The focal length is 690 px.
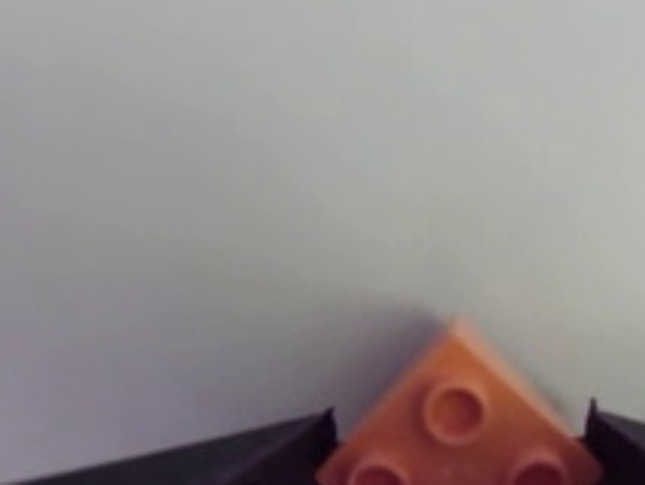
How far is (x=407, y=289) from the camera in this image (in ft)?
0.396

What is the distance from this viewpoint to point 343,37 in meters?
0.124

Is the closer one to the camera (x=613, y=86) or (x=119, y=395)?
(x=613, y=86)

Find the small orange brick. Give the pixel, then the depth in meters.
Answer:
(458, 468), 0.095 meters

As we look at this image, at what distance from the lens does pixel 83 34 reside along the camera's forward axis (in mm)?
138

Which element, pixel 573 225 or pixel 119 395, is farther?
pixel 119 395

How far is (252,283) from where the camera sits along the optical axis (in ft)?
0.418

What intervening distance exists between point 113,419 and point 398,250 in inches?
2.68

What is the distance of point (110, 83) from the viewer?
0.136 meters

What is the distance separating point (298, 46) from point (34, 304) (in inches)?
3.02

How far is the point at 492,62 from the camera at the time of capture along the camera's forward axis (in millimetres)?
118

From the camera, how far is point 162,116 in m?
0.132

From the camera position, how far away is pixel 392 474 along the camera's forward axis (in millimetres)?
97

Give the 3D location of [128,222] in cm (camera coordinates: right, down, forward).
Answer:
(-3.9, -0.4, 13.4)

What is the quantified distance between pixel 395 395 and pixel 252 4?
0.079 metres

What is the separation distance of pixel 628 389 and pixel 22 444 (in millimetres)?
127

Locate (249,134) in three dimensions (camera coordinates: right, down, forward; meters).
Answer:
(-0.014, -0.020, 0.128)
